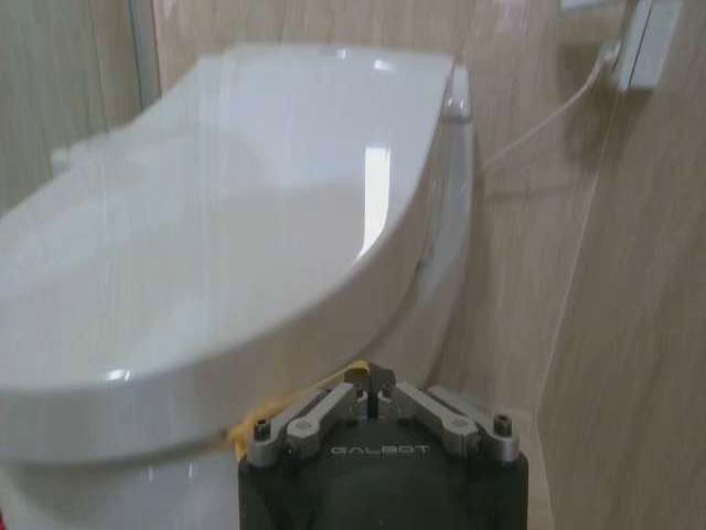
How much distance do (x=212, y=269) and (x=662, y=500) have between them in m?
0.503

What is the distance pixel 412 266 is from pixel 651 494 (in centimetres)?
35.6

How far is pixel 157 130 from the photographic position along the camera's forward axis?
44.4 cm

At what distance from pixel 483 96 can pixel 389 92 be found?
384 millimetres

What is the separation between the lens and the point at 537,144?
73.0 cm

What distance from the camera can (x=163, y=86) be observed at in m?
0.948

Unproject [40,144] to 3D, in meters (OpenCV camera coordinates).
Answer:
(-0.725, -0.222, 0.822)

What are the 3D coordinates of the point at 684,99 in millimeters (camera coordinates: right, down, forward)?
(434, -169, 462)

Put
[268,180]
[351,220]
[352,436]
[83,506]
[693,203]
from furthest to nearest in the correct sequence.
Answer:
[693,203]
[268,180]
[351,220]
[83,506]
[352,436]

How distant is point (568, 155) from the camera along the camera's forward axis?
28.28 inches

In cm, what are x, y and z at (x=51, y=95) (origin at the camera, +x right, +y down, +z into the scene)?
(-69.5, -30.4, 81.7)

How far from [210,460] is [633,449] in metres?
0.519

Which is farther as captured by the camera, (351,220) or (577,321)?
(577,321)

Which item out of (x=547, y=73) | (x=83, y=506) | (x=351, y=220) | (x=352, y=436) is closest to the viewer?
(x=352, y=436)

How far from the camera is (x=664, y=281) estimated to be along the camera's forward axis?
444mm

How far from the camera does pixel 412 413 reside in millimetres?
149

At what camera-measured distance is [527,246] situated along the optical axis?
30.64 inches

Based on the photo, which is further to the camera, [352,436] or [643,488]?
[643,488]

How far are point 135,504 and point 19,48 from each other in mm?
964

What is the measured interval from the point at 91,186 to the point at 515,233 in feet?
2.472

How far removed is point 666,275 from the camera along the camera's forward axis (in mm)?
441

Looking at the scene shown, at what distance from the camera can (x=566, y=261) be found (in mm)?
757
